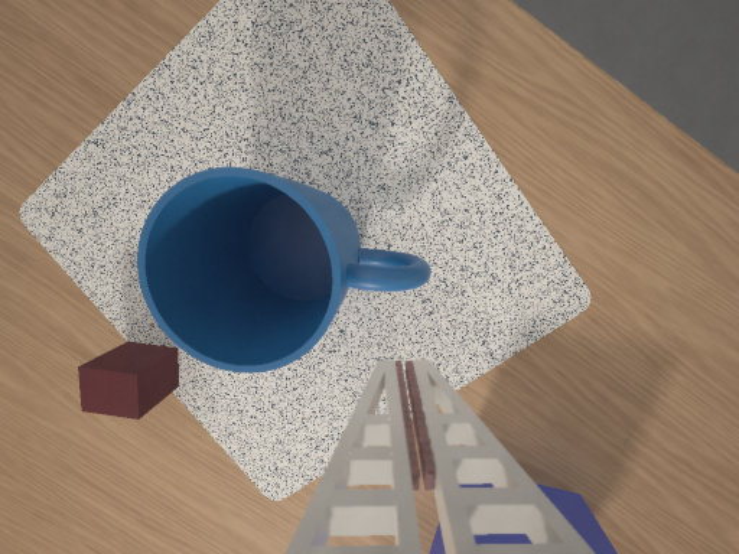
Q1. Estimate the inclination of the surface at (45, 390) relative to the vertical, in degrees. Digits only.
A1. 90

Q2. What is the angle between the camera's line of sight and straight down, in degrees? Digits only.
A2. 13

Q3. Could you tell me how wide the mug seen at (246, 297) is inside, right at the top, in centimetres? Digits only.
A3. 7.0

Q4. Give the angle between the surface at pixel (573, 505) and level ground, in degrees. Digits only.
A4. 90

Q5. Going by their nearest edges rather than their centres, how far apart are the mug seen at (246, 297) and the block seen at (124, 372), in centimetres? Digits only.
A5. 7.4

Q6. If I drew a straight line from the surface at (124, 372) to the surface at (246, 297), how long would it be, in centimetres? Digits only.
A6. 8.3

